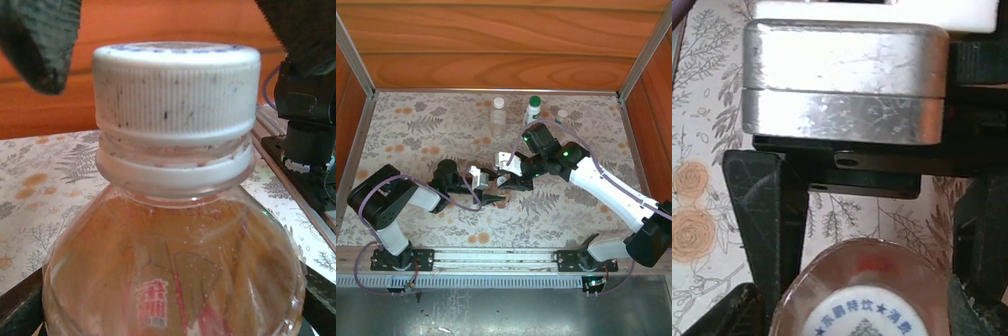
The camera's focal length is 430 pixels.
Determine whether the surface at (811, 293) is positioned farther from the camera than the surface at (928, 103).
Yes.
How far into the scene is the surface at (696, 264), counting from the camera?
Somewhere near 0.305 m.
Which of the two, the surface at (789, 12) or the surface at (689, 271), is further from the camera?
The surface at (689, 271), it's more distant.
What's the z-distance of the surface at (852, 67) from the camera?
About 0.082 m from the camera.
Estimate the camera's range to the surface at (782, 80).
Close to 0.084 m.
